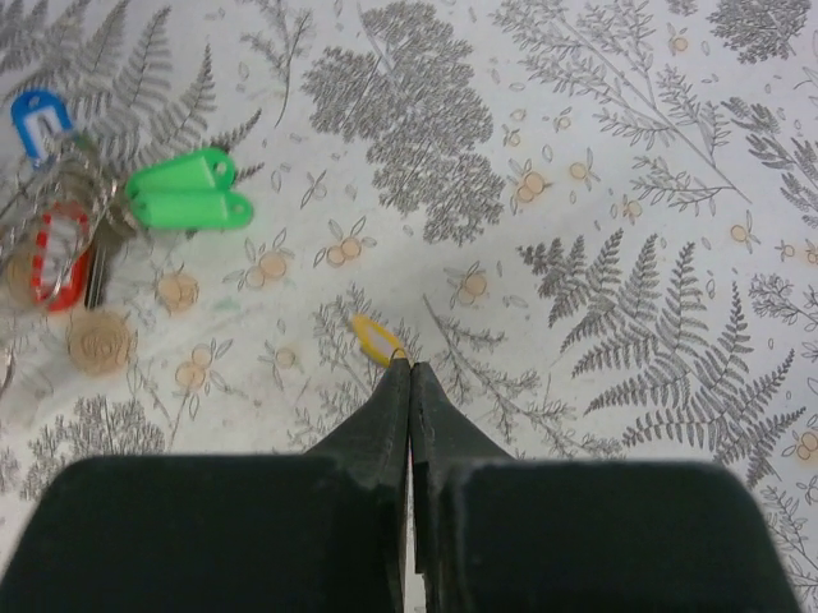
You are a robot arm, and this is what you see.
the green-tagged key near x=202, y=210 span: 0.051 m
